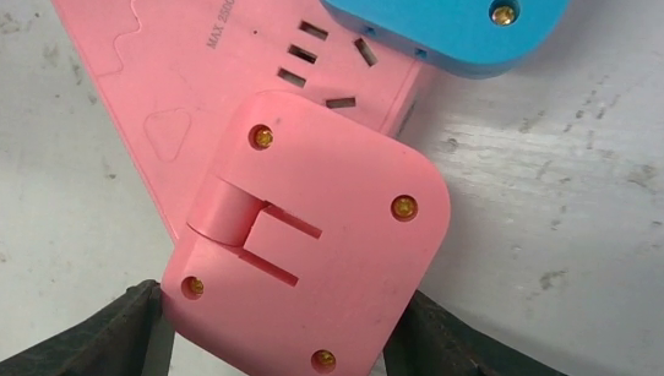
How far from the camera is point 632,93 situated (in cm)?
14.3

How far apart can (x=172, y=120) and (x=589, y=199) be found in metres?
0.11

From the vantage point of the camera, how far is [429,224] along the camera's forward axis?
4.55 inches

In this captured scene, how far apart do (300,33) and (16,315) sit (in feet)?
0.57

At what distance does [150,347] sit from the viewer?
118 mm

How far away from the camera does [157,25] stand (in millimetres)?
140

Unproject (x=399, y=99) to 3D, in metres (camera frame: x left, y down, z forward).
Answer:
(-0.016, -0.021, 0.131)

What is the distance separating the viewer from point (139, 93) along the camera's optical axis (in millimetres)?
142

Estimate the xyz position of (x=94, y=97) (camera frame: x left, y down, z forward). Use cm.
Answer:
(9.2, -3.5, 20.3)

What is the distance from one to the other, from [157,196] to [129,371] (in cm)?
5.3

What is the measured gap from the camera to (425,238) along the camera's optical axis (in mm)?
116

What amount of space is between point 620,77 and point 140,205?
15.6cm

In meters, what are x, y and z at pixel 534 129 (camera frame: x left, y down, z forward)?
(-0.054, -0.016, 0.150)

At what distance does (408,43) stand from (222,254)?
2.48 inches

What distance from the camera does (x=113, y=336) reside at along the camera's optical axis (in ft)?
0.32

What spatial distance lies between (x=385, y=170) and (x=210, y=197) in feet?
0.13

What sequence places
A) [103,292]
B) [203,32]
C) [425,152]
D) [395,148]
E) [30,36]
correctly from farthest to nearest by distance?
[30,36]
[103,292]
[425,152]
[203,32]
[395,148]

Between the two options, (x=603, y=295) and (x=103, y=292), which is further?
(x=103, y=292)

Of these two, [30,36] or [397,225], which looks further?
[30,36]

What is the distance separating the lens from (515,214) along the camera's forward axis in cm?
15.0

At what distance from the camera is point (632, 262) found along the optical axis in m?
0.14

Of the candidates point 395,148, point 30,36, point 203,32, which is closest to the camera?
point 395,148

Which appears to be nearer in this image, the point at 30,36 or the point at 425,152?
the point at 425,152
